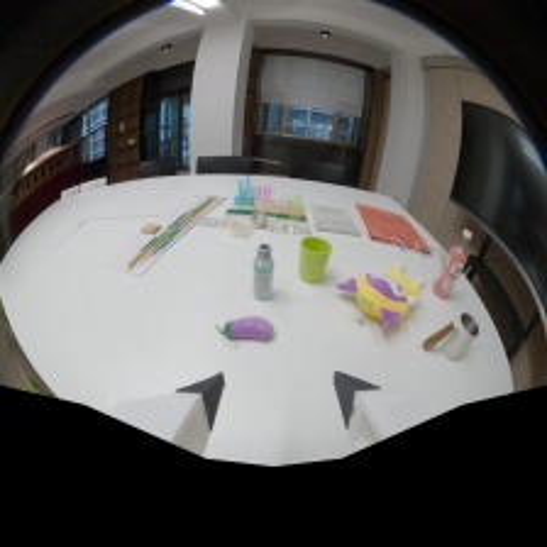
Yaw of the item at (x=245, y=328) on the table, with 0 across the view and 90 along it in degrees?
0°.

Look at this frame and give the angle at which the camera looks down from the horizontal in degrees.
39°.

